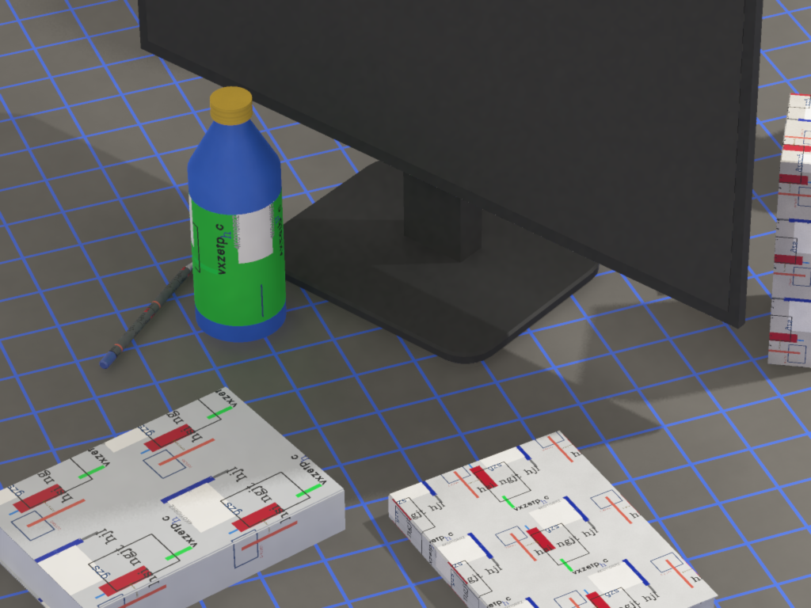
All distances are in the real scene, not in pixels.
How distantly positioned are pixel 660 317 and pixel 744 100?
0.962 feet

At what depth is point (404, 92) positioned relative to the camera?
270.7cm

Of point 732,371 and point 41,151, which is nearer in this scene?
point 732,371

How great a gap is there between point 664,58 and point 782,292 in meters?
0.228

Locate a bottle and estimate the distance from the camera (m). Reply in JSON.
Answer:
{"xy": [236, 225], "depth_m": 2.652}

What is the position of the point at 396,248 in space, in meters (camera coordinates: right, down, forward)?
(-0.007, -0.041, 2.789)

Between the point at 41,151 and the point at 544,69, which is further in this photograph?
the point at 41,151

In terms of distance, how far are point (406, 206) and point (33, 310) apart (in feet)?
0.948

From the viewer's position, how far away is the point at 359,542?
2.536 meters

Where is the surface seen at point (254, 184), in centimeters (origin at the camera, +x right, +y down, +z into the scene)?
(-10.7, -8.5, 263.7)

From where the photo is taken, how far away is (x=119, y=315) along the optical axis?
2743 millimetres

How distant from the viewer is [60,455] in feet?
8.576

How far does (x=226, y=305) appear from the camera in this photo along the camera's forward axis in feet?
8.847

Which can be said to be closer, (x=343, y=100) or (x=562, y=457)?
(x=562, y=457)

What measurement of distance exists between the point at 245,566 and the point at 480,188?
36.7 centimetres

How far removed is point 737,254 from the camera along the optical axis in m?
2.559

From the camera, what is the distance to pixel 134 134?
2.931 meters

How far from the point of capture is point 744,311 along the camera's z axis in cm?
259.2
